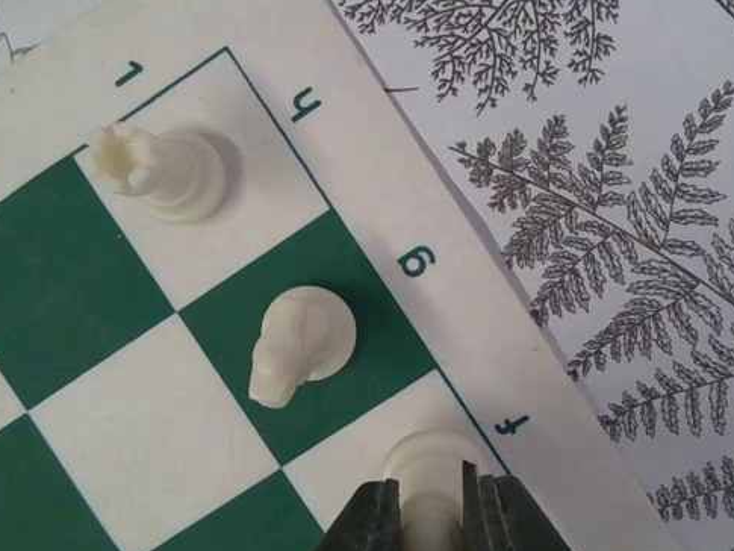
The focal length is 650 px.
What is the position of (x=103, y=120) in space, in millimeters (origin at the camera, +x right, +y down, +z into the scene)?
(-51, -30, 133)

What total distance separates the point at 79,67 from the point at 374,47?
5.8 centimetres

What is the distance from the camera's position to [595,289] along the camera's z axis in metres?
0.123

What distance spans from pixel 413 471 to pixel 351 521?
0.035 meters

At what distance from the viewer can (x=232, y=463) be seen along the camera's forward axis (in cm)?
13.2

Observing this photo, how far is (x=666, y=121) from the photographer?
0.120 m

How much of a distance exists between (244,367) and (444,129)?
2.40 inches

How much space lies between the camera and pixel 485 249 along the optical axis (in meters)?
0.125

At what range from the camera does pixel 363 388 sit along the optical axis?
128 millimetres

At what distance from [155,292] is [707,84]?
0.115 m

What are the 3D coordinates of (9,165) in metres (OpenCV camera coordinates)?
(-0.070, -0.022, 0.136)

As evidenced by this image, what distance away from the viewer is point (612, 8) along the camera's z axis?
0.121m

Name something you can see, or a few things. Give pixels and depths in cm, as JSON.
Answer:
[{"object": "cream bishop", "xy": [429, 497], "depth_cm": 9.5}, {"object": "cream knight", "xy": [298, 344], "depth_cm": 11.0}, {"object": "cream rook", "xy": [165, 168], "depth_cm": 11.0}]

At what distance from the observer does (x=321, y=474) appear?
0.129 meters

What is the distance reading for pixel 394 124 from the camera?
0.126 meters
